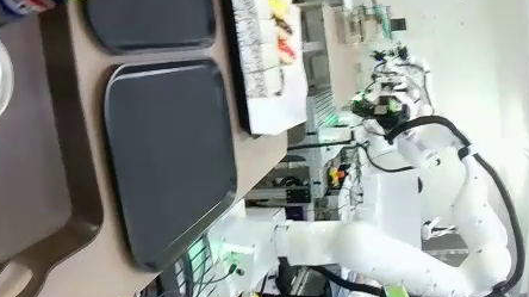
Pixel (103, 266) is 0.0in above the work surface.
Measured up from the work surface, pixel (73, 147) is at 0.6in.
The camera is 12.2in above the work surface.
